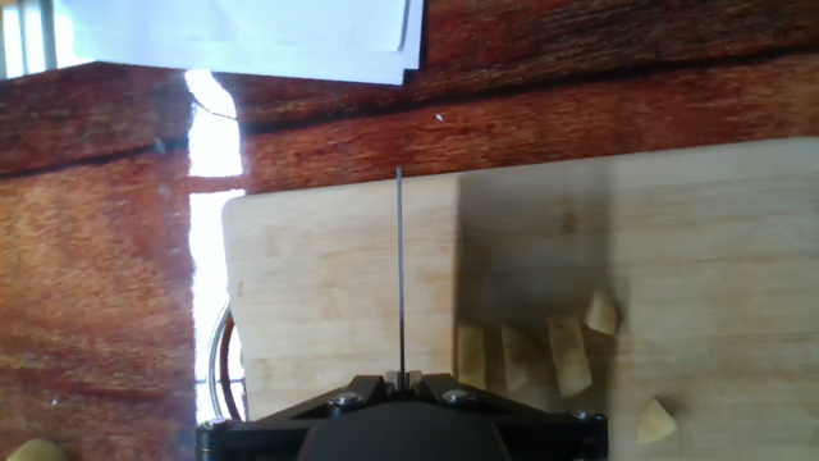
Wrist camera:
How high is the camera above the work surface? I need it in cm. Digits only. 33.7
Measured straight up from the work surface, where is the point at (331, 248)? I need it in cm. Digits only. 1.8
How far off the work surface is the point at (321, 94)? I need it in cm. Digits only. 0.0
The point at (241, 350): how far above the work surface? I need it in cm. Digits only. 1.6
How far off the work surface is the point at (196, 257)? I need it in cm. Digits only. 0.0
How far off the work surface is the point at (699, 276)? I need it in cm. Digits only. 1.7
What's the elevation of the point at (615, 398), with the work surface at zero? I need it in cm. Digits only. 1.7
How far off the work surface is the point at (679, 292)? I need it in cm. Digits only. 1.7
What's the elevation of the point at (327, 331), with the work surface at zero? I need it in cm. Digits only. 1.7
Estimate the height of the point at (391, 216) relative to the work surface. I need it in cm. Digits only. 1.8
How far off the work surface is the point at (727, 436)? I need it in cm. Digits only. 1.7
